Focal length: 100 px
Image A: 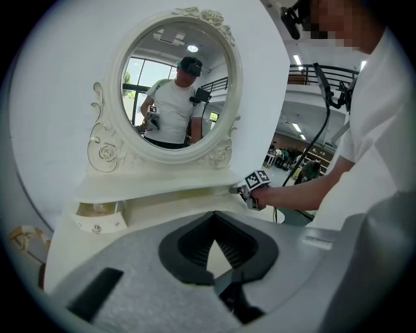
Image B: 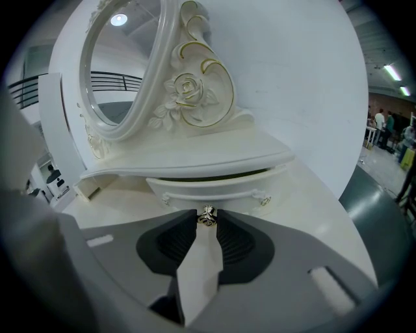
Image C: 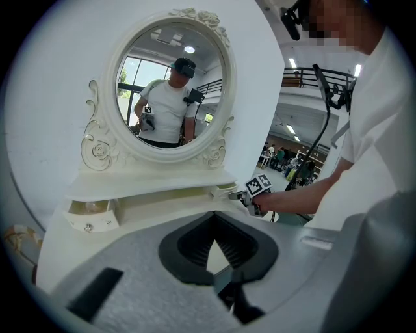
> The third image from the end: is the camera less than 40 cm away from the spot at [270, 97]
No.
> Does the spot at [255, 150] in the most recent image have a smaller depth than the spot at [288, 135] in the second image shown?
No.
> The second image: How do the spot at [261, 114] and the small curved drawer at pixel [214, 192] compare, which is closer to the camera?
The small curved drawer at pixel [214, 192].
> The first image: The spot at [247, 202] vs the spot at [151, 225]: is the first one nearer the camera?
No.
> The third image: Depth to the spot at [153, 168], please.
Approximately 37.8 cm.
